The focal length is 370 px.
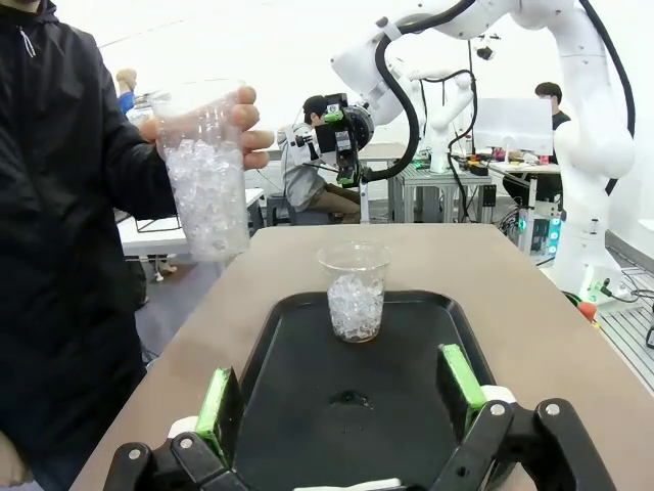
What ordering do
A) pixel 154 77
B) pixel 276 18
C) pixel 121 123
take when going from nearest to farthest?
pixel 121 123 → pixel 276 18 → pixel 154 77

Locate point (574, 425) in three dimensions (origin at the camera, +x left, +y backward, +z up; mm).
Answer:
(-72, -83, -51)

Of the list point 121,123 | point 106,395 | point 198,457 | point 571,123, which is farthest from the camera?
point 571,123

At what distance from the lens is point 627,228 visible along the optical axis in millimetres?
2486

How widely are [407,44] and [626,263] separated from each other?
3.004 m

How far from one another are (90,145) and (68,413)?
34.6 centimetres

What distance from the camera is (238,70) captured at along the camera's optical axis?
370.2 centimetres

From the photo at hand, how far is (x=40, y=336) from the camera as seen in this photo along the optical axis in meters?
0.328

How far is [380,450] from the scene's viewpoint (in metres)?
0.292

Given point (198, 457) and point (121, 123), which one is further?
point (121, 123)

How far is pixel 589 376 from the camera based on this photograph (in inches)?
13.21

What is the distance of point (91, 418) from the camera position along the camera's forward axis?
38.7 cm

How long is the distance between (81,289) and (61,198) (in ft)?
0.379

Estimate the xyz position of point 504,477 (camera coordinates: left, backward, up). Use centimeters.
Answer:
(-14.1, -23.5, -18.1)

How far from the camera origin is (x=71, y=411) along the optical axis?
13.96 inches

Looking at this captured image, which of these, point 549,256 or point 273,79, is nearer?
point 549,256

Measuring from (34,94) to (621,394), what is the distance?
2.455 ft

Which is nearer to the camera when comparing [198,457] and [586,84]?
[198,457]

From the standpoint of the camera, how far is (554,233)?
2.408 meters

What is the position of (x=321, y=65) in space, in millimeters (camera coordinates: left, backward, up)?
(71, -3615, 1978)

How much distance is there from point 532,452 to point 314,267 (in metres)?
0.596

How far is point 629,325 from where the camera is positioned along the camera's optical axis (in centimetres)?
58.0

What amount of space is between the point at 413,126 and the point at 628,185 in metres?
3.048
